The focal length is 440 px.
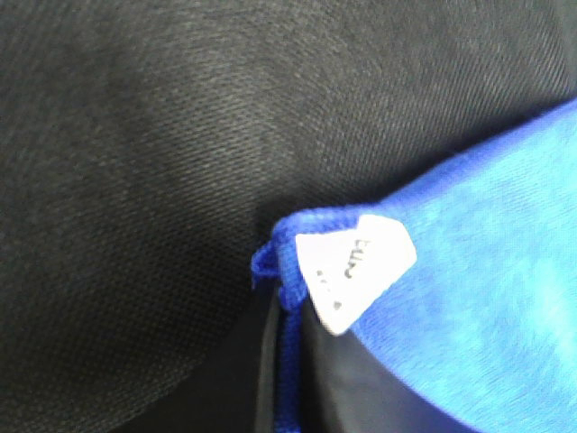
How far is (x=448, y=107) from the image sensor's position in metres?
0.144

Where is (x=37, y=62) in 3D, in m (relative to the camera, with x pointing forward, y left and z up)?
(0.097, 0.054, 0.029)

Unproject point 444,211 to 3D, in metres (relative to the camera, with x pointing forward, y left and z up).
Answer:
(0.143, -0.050, -0.005)

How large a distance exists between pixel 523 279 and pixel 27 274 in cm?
14.7

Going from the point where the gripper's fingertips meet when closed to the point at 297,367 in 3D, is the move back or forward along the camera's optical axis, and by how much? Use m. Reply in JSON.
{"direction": "back", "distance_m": 0.027}

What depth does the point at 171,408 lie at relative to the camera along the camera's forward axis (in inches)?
2.51

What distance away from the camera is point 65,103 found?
9.9cm

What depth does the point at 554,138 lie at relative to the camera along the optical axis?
0.526ft

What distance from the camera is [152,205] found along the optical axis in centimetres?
10.6

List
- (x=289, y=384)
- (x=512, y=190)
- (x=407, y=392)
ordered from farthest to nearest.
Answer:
(x=512, y=190) → (x=289, y=384) → (x=407, y=392)

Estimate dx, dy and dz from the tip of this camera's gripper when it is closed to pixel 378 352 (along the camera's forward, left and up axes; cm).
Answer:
(0.8, -2.6, -1.3)

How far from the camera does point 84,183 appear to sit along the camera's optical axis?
0.329 ft

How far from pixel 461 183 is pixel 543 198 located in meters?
0.035

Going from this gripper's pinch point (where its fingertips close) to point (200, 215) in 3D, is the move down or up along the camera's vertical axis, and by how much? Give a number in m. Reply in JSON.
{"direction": "up", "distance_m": 0.027}

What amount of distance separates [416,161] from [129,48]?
0.287 ft

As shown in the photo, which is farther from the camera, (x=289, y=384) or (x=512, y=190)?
(x=512, y=190)

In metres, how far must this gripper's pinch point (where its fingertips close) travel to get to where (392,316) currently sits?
0.034

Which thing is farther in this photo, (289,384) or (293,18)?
(293,18)

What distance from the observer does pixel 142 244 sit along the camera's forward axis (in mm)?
105

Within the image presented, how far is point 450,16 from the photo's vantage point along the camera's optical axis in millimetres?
142

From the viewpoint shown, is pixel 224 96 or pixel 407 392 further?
pixel 224 96

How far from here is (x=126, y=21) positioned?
0.104 m

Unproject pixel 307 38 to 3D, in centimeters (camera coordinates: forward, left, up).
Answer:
(12.3, -0.6, 4.4)

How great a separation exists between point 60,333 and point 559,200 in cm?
16.1

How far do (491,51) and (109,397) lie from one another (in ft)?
0.496

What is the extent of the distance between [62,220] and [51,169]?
1.1 cm

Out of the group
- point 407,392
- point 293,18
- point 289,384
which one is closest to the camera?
point 407,392
